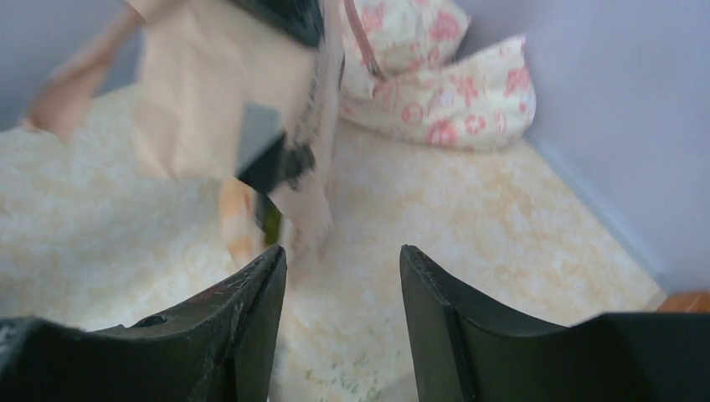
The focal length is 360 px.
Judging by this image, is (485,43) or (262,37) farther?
(485,43)

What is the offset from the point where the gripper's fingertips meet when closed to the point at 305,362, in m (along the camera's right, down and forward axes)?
(-0.053, 0.159, 0.258)

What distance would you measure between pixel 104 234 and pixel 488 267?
0.49 metres

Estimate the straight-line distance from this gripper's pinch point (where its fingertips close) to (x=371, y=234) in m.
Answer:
0.33

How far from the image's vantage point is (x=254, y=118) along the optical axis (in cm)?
14.6

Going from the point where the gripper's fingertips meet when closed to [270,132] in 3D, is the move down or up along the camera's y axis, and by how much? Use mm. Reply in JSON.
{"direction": "up", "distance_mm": 49}

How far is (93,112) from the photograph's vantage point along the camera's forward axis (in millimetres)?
502

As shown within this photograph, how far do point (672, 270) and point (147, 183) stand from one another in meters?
0.71

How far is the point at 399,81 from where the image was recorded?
48.3 centimetres

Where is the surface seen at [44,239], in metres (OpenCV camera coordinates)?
(-0.372, 0.043, 0.429)

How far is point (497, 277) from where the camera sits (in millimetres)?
472

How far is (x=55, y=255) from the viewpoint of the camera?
423mm

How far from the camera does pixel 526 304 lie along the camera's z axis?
0.46m

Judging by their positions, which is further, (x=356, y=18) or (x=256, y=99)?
(x=356, y=18)

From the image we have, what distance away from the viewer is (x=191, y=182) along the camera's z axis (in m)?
0.48

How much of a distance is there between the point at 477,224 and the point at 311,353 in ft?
0.90

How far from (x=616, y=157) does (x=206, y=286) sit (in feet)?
1.82

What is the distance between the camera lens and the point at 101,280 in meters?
0.42

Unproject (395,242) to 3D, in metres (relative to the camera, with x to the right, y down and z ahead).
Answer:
(0.053, 0.051, 0.475)

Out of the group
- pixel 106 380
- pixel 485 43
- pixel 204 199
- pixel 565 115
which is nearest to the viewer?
pixel 106 380

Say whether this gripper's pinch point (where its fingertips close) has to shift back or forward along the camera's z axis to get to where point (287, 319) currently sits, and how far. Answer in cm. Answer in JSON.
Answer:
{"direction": "forward", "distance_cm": 27.5}

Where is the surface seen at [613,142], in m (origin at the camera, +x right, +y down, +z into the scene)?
(0.342, -0.080, 0.475)

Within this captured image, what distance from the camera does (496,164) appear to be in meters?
0.54

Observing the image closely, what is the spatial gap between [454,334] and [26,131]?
2.058ft

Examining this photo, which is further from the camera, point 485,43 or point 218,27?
point 485,43

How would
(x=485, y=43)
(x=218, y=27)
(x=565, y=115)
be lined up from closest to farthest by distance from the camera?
(x=218, y=27), (x=565, y=115), (x=485, y=43)

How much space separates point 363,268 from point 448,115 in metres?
0.24
